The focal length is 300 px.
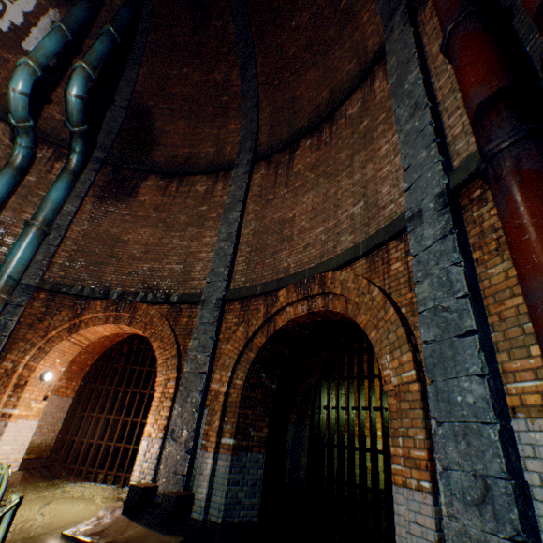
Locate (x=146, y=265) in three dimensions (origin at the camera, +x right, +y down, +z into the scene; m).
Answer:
(-3.77, -0.18, 9.05)

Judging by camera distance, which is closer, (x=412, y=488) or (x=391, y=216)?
(x=412, y=488)

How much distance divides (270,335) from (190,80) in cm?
1101

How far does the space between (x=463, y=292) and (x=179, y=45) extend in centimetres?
1387

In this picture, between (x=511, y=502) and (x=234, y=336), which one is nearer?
(x=511, y=502)

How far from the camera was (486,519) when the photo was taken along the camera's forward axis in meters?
2.29

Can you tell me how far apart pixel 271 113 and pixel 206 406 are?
9473 millimetres

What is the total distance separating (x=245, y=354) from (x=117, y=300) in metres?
4.29

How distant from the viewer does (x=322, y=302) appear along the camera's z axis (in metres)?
5.64

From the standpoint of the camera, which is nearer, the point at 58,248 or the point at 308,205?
the point at 308,205

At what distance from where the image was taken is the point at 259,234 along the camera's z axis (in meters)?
8.14

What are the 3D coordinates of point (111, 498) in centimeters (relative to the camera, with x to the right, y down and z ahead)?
(-441, 627, 821)

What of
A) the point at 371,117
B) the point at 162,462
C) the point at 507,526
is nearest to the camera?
the point at 507,526

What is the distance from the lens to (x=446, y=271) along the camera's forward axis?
3.30 meters

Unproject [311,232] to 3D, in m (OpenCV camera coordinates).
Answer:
(0.90, -0.88, 6.80)

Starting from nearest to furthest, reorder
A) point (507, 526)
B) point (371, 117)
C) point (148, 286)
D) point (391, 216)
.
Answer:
point (507, 526)
point (391, 216)
point (371, 117)
point (148, 286)

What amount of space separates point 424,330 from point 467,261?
2.85ft

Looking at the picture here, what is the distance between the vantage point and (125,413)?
9604 millimetres

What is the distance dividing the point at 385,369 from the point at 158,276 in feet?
22.7

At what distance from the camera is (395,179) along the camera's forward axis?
16.6 feet

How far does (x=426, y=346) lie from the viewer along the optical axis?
3283 mm

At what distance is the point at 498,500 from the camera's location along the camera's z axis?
7.36 ft

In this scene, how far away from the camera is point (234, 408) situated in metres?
6.05
